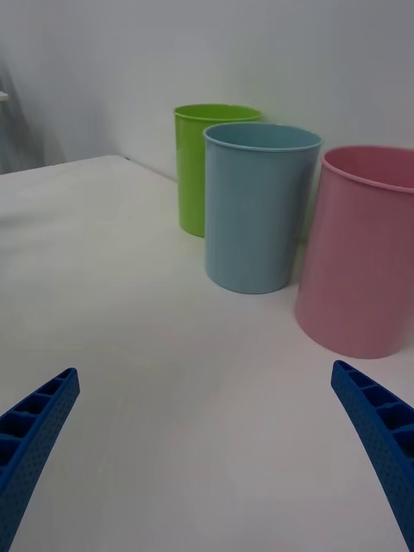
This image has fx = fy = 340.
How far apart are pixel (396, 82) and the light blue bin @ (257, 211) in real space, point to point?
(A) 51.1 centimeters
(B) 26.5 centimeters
B
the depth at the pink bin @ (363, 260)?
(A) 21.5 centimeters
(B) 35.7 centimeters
B
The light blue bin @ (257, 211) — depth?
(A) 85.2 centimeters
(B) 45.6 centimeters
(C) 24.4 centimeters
B
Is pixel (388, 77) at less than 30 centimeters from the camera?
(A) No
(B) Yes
A
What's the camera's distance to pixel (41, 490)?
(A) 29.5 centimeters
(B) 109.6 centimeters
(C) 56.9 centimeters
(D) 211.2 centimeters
A
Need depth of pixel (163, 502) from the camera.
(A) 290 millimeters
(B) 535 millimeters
A
